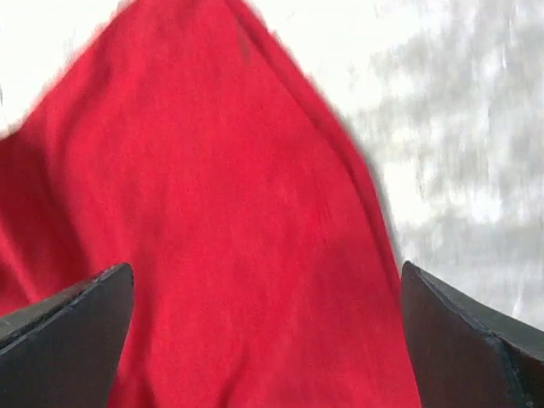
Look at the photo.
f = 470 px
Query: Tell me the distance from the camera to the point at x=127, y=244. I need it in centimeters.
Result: 29.5 cm
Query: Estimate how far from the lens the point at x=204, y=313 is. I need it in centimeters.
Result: 28.5 cm
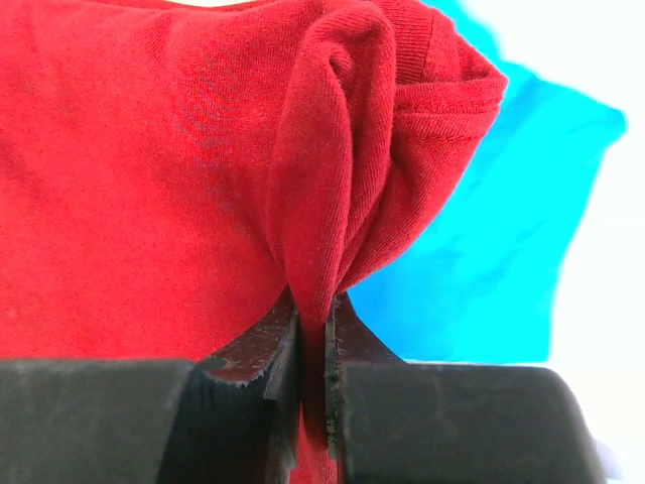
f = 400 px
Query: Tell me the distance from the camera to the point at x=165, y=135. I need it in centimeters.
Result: 15.1 cm
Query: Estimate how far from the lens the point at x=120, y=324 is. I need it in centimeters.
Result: 17.1 cm
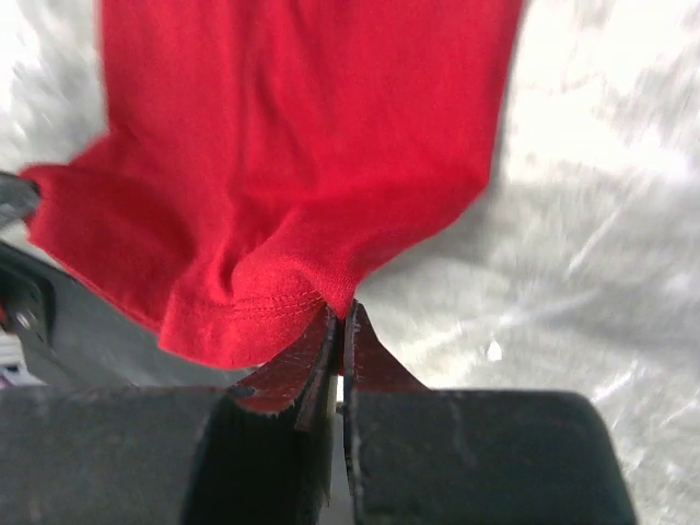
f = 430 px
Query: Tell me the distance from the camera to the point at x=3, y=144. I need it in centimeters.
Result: 32.1 cm
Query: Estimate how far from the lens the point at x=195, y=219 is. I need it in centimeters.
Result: 23.7 cm
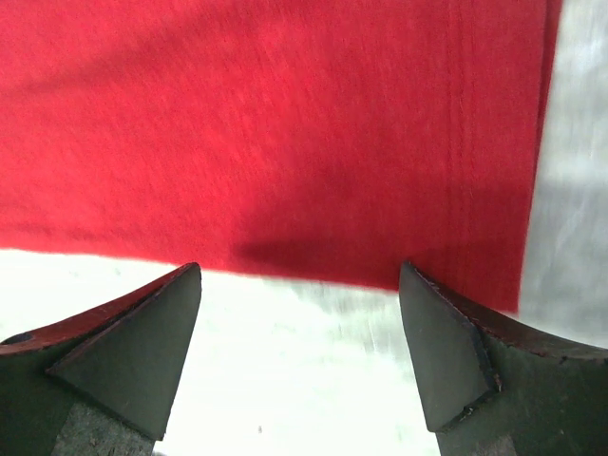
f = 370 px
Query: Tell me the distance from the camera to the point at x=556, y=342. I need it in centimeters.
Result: 7.2 cm
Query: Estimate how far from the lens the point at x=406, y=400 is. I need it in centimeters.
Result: 18.2 cm
